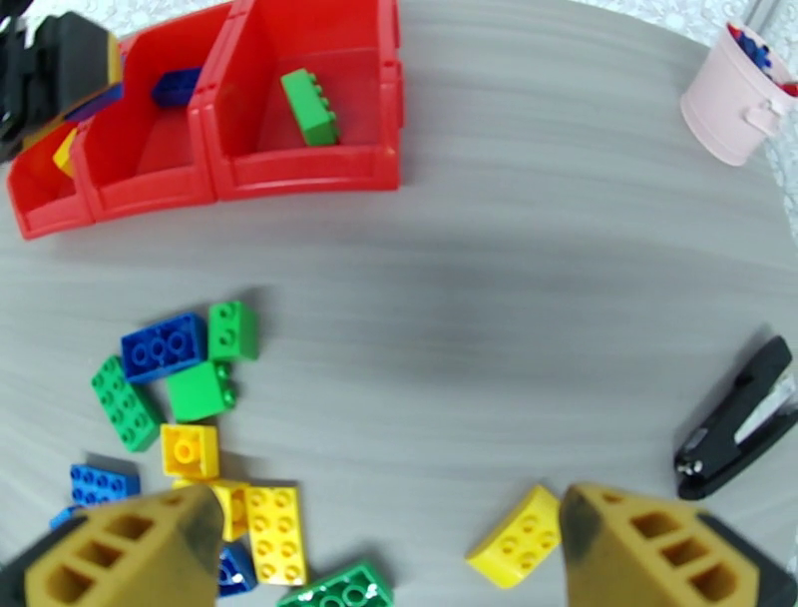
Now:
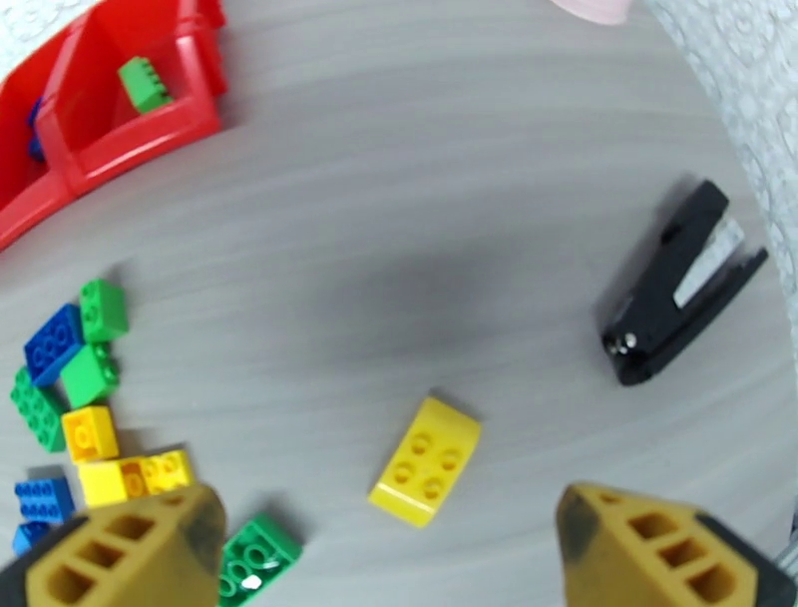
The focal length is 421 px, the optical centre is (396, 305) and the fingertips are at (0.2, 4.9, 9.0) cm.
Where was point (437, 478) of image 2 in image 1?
[533, 552]
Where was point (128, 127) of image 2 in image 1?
[298, 154]
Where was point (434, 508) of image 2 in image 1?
[523, 575]
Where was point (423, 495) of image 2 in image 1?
[519, 565]
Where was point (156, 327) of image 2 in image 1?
[287, 363]
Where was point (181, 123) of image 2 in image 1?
[361, 171]
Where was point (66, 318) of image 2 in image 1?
[188, 329]
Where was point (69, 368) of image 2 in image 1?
[178, 378]
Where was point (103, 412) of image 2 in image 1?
[212, 433]
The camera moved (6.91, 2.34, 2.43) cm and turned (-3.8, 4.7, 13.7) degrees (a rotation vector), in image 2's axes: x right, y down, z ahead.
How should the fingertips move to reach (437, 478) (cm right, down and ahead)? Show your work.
Match in image 1: (533, 552)
Lens distortion: too large to triangulate
Depth ≈ 18.0 cm
Right of the camera ≈ 1.9 cm
Down from the camera ≈ 7.9 cm
From the fingertips = (right, down, depth) − fingertips = (1.9, 7.9, 18.0) − (0.2, 4.9, 9.0) = (1.7, 3.0, 9.0) cm
Would closing now pinch that exact spot? no
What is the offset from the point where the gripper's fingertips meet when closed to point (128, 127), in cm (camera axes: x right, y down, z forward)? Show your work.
Match in image 1: (298, 154)
Lens distortion: too large to triangulate
Depth ≈ 19.8 cm
Right of the camera ≈ -16.7 cm
Down from the camera ≈ -11.1 cm
From the fingertips = (right, down, depth) − fingertips = (-16.7, -11.1, 19.8) − (0.2, 4.9, 9.0) = (-16.9, -16.0, 10.8) cm
Would closing now pinch that exact spot? no
